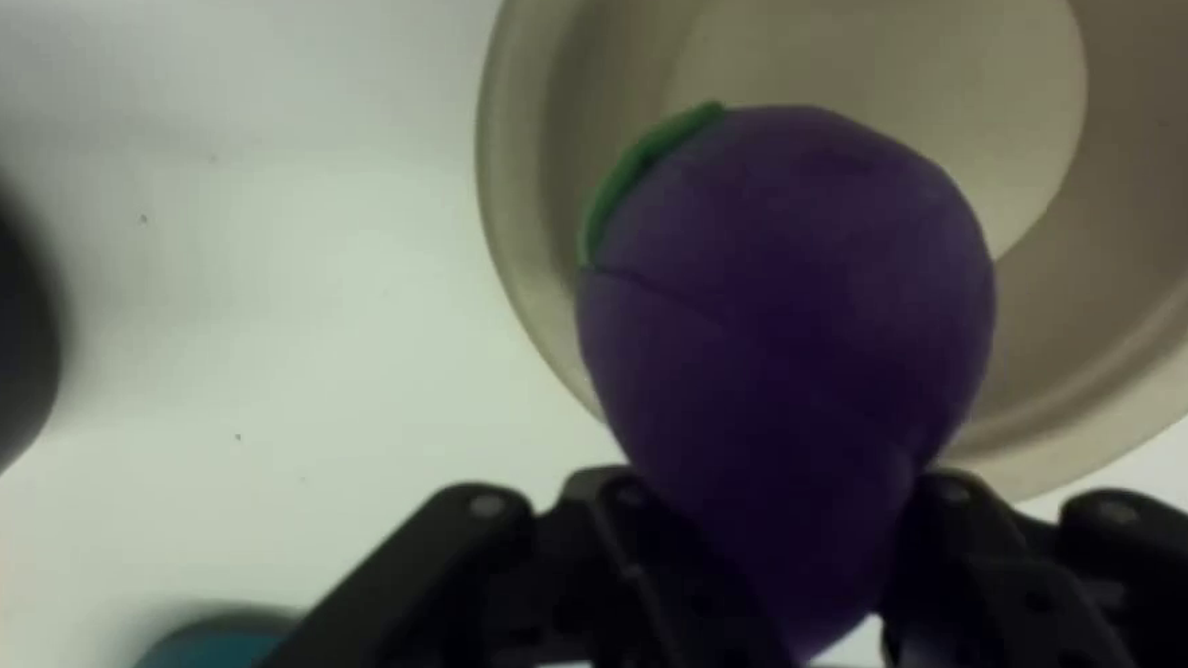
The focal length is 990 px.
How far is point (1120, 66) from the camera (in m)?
0.19
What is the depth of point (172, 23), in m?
0.22
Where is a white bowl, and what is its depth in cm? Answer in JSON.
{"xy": [1171, 192], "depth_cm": 18.8}
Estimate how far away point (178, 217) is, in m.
0.25
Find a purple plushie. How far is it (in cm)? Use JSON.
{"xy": [786, 286], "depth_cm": 12.6}
